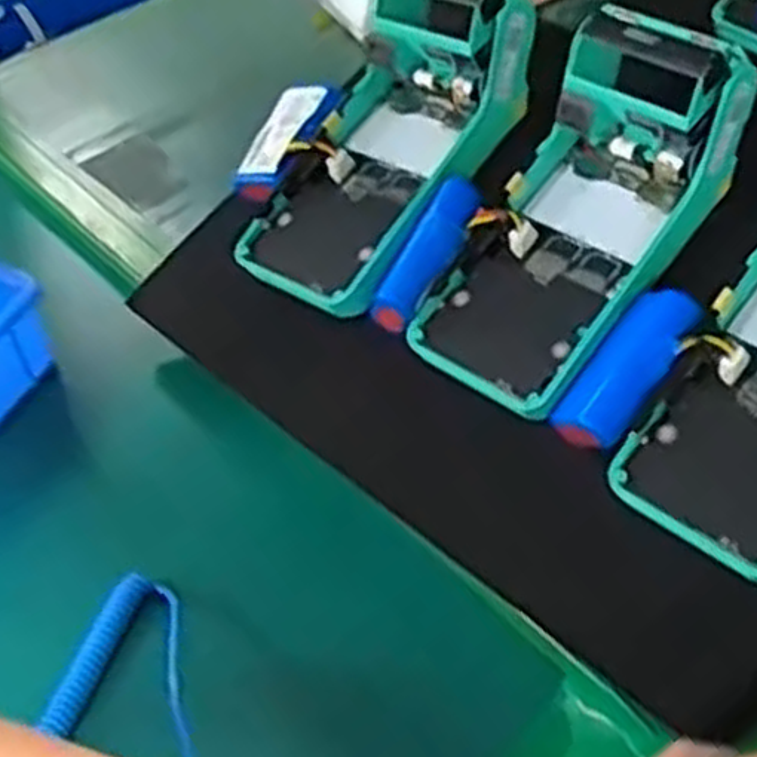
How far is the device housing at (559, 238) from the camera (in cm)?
45.3
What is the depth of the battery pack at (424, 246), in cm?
45.8
